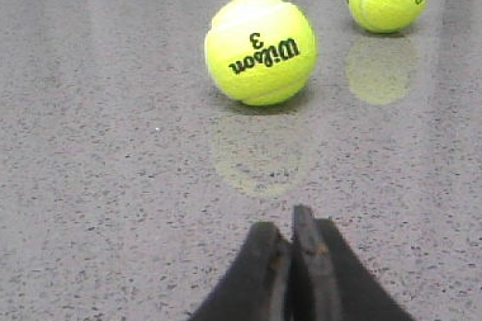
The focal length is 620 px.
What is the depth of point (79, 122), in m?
0.363
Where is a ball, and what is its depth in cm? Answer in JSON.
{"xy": [260, 39], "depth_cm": 34.9}
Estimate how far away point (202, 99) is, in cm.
39.3
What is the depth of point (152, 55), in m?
0.473
